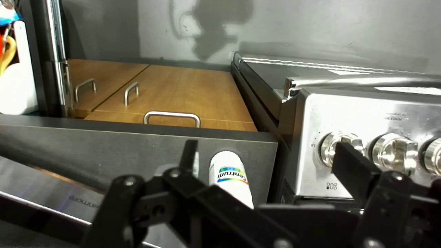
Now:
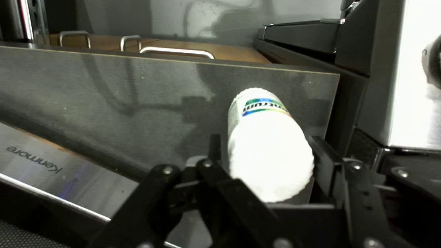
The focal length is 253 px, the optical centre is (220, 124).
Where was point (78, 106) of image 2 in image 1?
[109, 163]
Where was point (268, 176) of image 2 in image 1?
hidden
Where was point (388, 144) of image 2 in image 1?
[297, 193]
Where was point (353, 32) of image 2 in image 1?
[285, 117]
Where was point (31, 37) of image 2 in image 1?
[63, 102]
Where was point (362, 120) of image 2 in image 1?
[287, 175]
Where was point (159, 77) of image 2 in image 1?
[164, 145]
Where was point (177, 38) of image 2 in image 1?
[163, 61]
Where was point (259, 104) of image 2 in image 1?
[227, 173]
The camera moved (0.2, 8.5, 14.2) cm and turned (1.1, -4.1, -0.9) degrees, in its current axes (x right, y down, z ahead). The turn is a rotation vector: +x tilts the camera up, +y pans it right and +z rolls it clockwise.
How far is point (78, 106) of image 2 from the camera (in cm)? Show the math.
In image 1: (109, 163)
Lens distortion: small
With the camera's turn undone = (109, 163) rotated by (-1.1, 4.1, 0.9) degrees = (129, 165)
Parallax in y = 165 - 106 = 59 px
Pixels from centre = 165 - 124 = 41 px
Depth = (focal length * move down - pixels from centre * move ahead) / parallax = (253 * 8.5 - 41 * 14.2) / 59 = (2150.5 - 582.2) / 59 = 1568.3 / 59 = 26.6 cm
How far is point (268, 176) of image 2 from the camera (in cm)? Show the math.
In image 1: hidden, so can't triangulate
Depth: about 15.2 cm
